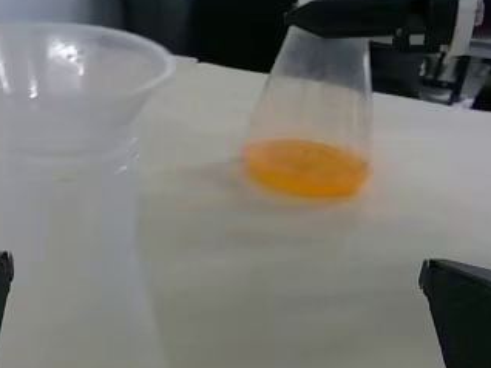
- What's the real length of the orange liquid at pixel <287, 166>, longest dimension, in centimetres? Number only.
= 8.9
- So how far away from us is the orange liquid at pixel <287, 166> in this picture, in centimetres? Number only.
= 43.3
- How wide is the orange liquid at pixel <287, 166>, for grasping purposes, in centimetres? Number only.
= 3.9
